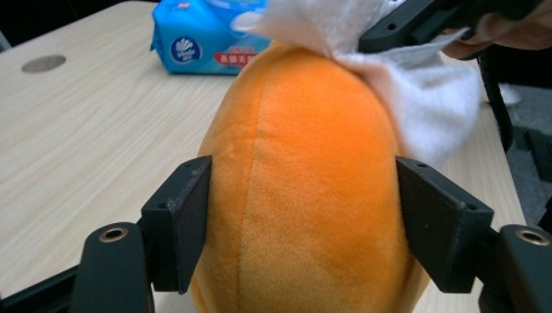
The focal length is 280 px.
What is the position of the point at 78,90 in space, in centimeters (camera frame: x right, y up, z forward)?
(-22.0, 7.3, 31.2)

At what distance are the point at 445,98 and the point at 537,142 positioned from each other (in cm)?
146.0

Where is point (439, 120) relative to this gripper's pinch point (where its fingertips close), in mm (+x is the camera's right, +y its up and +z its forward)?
(59, 23, 4)

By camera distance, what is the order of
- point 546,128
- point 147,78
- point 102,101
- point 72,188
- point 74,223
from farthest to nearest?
point 546,128
point 147,78
point 102,101
point 72,188
point 74,223

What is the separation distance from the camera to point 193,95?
0.300 meters

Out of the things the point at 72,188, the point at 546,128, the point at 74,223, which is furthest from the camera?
the point at 546,128

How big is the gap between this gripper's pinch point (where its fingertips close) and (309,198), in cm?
4.1

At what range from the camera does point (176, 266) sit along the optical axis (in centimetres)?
6.6

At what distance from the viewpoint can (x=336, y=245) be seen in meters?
0.070

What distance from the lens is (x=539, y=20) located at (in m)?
0.171

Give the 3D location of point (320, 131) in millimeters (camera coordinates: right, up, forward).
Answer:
(13, 7, 79)

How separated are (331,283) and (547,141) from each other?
1.572 meters

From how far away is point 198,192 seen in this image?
77mm

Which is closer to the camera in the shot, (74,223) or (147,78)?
(74,223)

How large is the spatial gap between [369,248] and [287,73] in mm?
57

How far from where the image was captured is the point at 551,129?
1.220 meters

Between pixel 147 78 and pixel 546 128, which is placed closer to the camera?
pixel 147 78

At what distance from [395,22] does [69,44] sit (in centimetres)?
46.1

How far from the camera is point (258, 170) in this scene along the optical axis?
0.247ft

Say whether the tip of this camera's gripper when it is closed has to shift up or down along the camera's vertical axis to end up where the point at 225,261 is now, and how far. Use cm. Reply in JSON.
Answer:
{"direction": "down", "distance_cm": 1.9}

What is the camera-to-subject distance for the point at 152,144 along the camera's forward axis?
0.811 feet

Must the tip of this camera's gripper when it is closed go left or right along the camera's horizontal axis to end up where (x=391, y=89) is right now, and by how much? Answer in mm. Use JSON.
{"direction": "right", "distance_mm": 37}

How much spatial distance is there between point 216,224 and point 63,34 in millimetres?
511

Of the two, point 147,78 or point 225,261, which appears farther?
point 147,78

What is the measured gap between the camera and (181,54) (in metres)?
0.307

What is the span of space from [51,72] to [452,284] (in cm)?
44.0

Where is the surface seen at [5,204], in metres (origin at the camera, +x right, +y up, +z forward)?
(-0.197, -0.034, 0.204)
